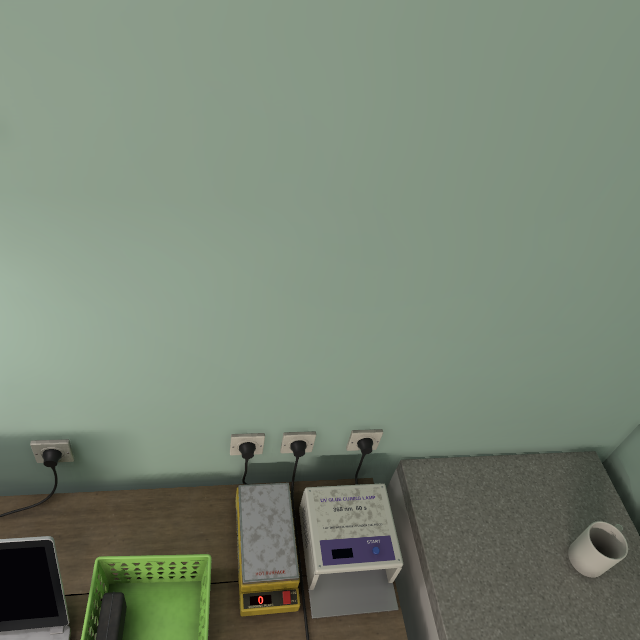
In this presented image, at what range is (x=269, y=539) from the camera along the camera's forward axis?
1.12m

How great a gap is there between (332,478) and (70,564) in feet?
1.86

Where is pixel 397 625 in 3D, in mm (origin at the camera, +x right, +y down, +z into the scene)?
(147, 581, 1114)

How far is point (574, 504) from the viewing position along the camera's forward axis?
1.31 metres

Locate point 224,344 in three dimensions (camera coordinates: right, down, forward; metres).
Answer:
(-0.159, 0.041, 0.974)

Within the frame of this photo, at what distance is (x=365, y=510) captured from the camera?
45.83 inches

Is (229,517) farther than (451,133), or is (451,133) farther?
(229,517)

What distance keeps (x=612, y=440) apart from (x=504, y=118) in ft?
3.23

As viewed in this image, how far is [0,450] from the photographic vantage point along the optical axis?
1.10 metres

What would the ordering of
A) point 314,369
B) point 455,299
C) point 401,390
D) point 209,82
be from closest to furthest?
point 209,82 < point 455,299 < point 314,369 < point 401,390

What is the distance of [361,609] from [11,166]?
95.9 centimetres

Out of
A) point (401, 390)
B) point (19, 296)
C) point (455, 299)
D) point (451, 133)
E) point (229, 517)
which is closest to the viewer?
point (451, 133)

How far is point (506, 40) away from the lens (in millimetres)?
666

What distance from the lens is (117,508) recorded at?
1.19 meters

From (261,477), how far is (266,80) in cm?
90.2

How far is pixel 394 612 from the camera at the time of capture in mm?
1130

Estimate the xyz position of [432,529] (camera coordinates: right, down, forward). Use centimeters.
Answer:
(23.4, 43.5, 121.8)

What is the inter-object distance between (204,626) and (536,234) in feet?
2.76

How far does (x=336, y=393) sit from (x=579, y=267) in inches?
18.91

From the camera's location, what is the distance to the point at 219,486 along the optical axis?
1256 millimetres

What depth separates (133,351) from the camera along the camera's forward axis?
95.6 cm

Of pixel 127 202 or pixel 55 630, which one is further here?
pixel 55 630

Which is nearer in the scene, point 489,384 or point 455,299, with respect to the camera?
point 455,299
